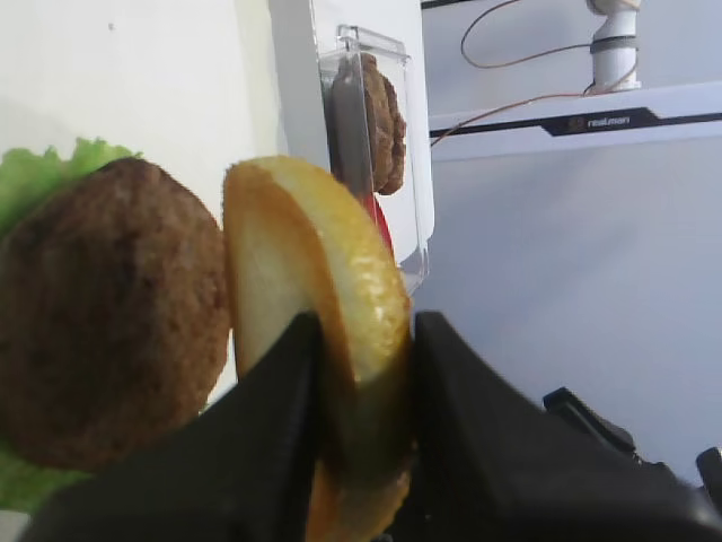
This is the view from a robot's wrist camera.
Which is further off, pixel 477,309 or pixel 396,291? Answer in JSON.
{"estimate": "pixel 477,309"}
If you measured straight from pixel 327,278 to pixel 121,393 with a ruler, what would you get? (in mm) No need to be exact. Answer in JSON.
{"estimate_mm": 91}
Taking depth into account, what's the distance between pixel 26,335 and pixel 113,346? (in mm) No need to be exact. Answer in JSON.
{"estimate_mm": 25}
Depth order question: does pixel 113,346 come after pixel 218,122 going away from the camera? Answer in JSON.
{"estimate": false}
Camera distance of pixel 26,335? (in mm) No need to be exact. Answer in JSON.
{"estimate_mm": 134}
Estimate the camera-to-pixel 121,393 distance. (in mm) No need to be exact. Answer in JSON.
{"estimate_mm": 159}
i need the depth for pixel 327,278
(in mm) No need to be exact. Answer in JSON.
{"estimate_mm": 104}
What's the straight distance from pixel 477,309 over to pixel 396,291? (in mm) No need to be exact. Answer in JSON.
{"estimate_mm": 1690}
